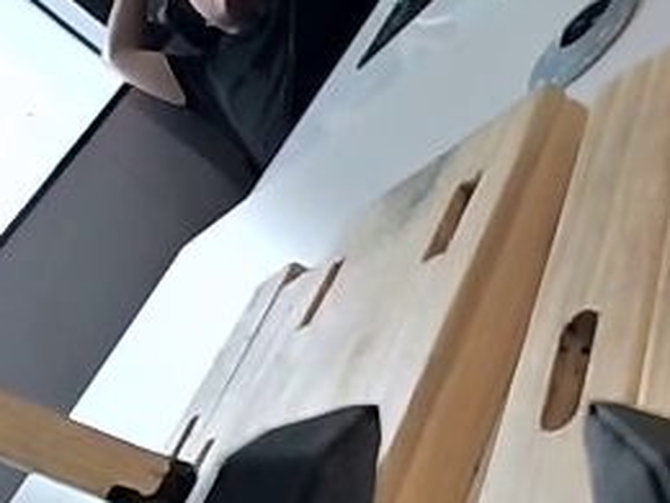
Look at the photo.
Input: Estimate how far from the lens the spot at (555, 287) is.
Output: Approximately 6.9in.
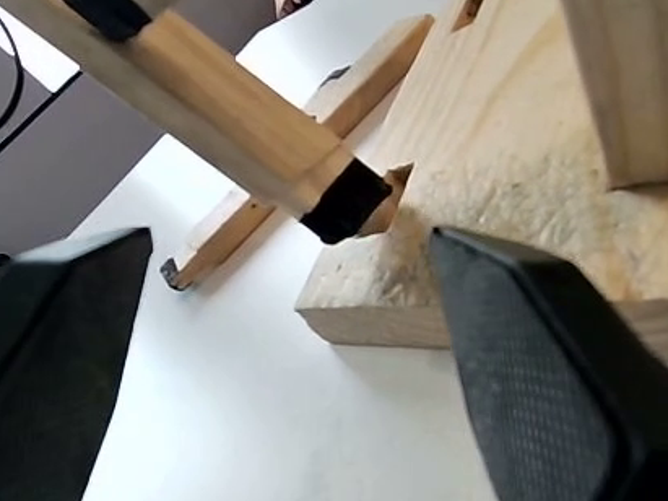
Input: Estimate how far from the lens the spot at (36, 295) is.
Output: Approximately 2.4in.
